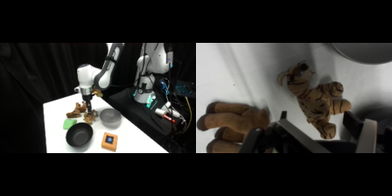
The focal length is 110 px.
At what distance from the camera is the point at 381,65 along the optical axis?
8.66 inches

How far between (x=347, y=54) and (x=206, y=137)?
35.3 cm

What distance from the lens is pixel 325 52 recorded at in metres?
0.208

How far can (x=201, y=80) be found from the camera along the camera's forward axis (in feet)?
0.698

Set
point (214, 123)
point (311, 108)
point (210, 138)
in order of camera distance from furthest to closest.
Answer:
point (210, 138) → point (214, 123) → point (311, 108)

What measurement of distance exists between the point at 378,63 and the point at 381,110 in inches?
4.38

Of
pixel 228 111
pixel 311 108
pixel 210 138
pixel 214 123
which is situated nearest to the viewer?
pixel 311 108

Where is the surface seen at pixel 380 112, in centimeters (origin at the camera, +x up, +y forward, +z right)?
(-2.6, 20.9, 16.9)

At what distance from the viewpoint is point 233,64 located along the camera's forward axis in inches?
8.11

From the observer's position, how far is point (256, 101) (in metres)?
0.231

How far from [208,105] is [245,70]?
10.1 cm

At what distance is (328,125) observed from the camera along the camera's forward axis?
0.165m

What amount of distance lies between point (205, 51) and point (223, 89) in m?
0.076

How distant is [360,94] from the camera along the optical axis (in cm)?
23.8

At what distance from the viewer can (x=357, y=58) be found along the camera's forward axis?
0.169m

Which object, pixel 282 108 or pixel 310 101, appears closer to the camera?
pixel 310 101

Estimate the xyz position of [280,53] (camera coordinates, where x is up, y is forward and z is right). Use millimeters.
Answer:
(88, 204, -27)

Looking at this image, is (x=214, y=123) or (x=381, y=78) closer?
(x=214, y=123)

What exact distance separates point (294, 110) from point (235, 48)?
0.171 meters

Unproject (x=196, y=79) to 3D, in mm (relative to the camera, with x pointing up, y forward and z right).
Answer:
(40, 211, -196)

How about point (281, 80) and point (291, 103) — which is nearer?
point (281, 80)

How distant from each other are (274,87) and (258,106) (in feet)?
0.187

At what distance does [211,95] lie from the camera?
8.77 inches
